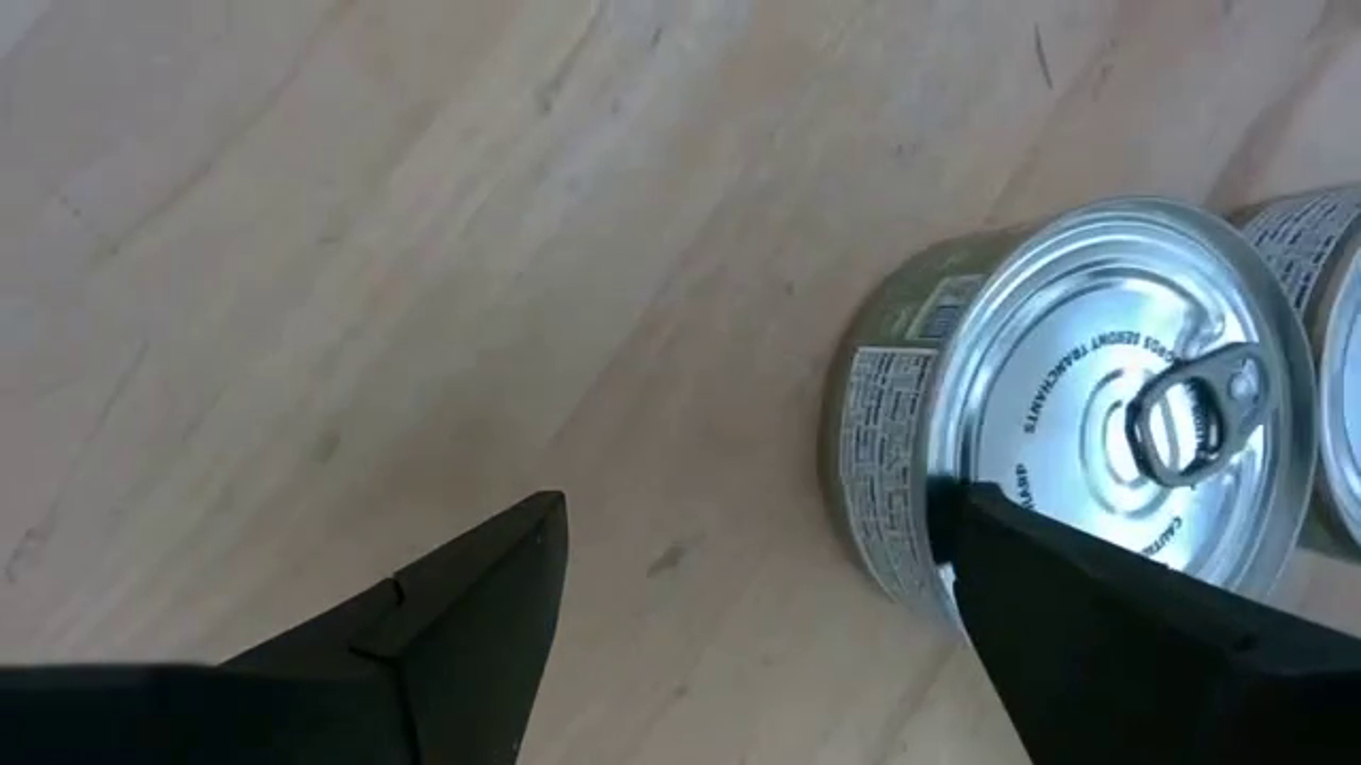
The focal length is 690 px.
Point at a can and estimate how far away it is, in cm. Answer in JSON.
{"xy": [1070, 368], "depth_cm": 10.9}
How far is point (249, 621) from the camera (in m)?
0.106
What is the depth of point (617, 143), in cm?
11.7
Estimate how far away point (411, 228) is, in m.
0.108
